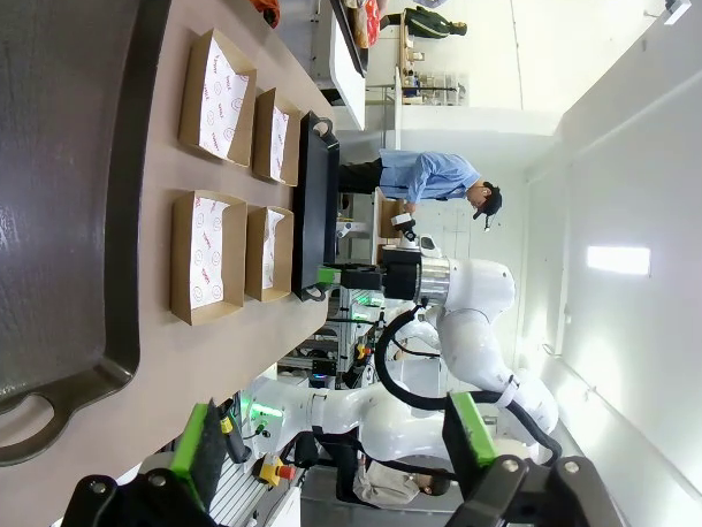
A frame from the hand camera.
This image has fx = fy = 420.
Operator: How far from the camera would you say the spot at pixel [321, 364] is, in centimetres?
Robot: Looks like 257.4 centimetres.
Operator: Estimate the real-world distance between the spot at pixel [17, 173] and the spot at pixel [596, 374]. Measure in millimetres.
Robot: I'd say 3759 millimetres.
